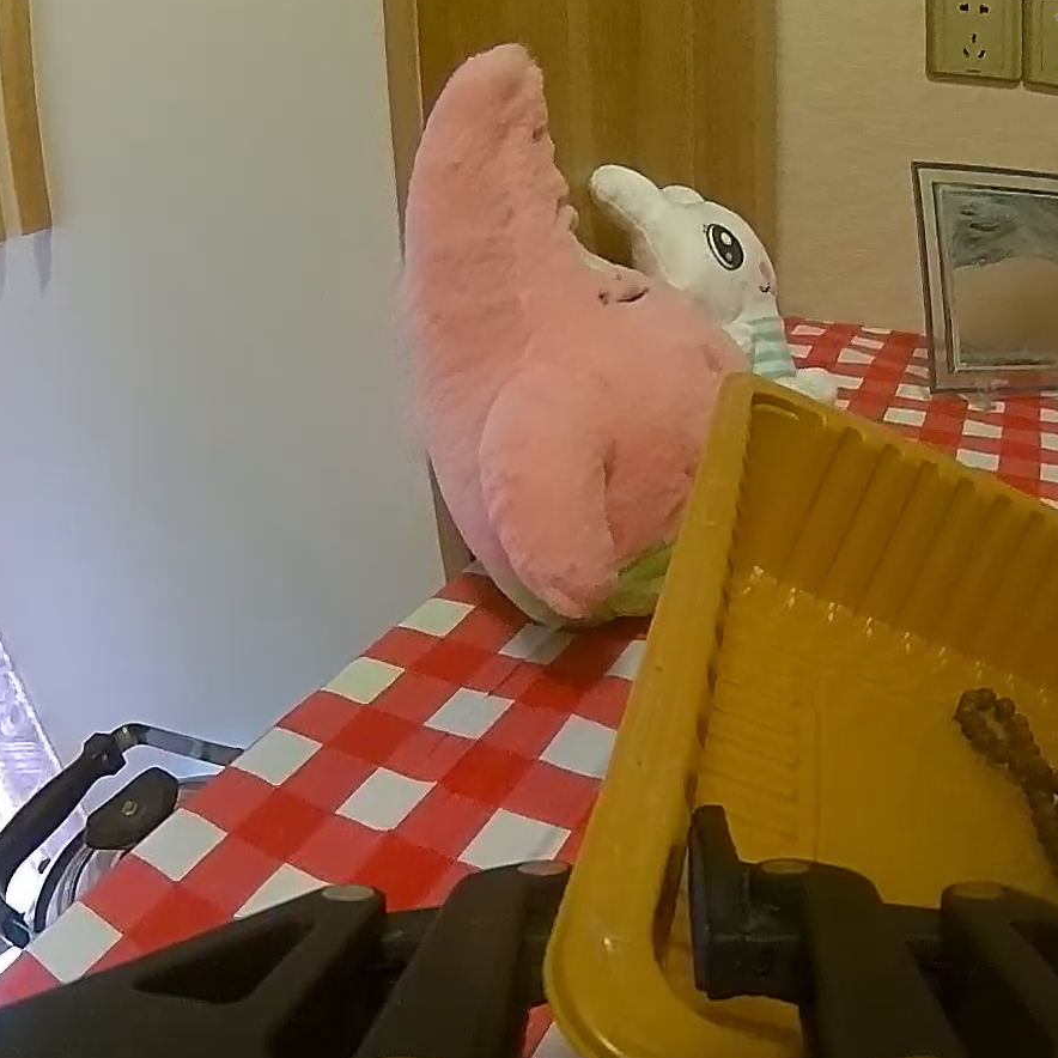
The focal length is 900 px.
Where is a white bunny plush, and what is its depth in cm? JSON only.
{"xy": [710, 259], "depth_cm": 46.8}
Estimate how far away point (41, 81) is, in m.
0.415
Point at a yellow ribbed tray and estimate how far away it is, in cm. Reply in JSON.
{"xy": [937, 618], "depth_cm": 33.4}
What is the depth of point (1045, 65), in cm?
61.3
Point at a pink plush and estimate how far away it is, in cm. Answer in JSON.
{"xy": [542, 402], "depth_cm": 30.9}
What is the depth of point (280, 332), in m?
0.434
